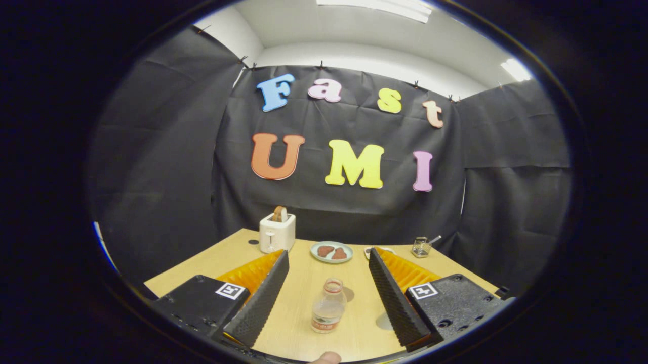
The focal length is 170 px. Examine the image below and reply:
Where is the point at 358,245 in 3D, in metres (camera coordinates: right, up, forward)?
(0.157, -0.353, 0.840)

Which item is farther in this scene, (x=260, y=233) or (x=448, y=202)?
(x=448, y=202)

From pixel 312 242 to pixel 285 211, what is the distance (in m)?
0.250

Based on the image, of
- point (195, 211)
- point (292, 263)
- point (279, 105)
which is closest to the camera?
point (292, 263)

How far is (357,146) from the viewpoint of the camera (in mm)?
956

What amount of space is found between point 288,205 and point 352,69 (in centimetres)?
123.1

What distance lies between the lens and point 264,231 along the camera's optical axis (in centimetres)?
61.3

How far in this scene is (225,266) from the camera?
0.451 metres

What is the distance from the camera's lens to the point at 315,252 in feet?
2.286

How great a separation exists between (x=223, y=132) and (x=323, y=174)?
713mm

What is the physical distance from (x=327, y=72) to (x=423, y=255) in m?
1.471

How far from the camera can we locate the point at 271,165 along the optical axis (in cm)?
90.8

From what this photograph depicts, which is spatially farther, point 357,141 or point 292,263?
point 357,141

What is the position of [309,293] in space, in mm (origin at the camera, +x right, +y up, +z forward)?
(-59, -358, 396)

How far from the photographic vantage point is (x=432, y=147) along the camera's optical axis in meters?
0.970

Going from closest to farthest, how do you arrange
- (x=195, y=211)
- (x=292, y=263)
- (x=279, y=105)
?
(x=292, y=263) → (x=195, y=211) → (x=279, y=105)

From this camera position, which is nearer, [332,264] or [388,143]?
[332,264]

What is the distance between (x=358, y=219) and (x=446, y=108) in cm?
129.1

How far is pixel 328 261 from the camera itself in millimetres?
614

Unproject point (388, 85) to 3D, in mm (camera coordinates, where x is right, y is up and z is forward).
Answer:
(453, 908, 964)

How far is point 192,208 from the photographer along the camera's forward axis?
68.5cm

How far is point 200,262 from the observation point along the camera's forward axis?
1.355ft

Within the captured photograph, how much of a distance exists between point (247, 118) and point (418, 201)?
1275 millimetres
